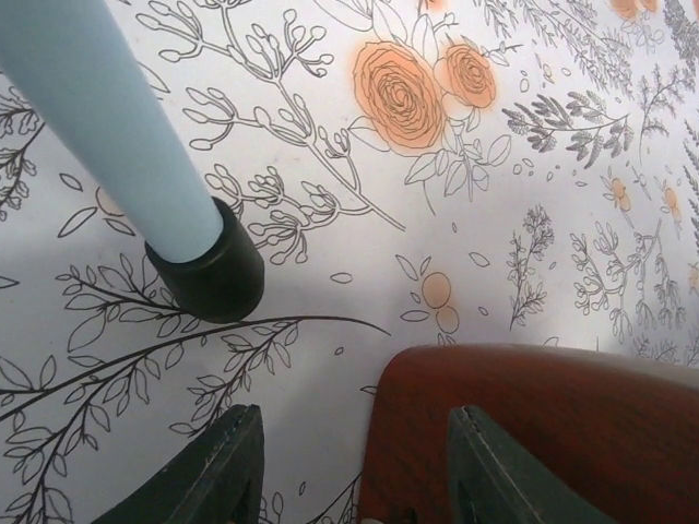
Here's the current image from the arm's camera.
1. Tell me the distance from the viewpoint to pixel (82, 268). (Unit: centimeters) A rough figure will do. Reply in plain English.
From where the picture was taken, pixel (82, 268) is about 10 cm away.
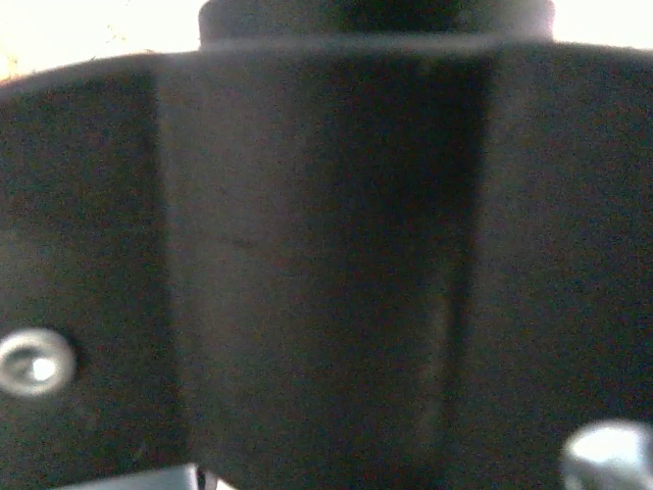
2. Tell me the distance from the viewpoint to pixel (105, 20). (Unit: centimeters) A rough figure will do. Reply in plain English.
From where the picture was taken, pixel (105, 20) is about 14 cm away.
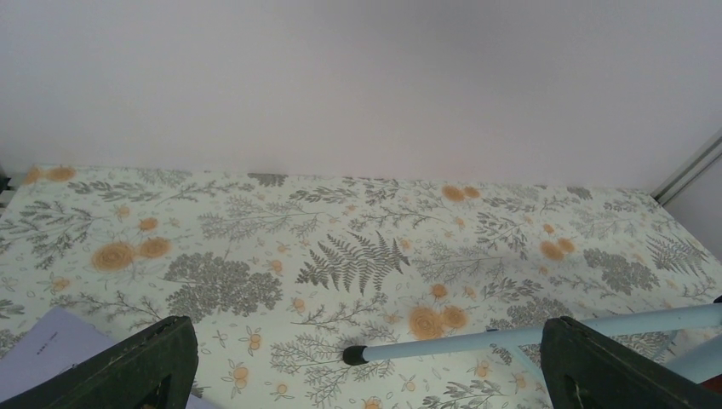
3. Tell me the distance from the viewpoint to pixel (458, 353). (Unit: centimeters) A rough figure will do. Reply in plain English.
From where the picture was taken, pixel (458, 353) is about 42 cm away.
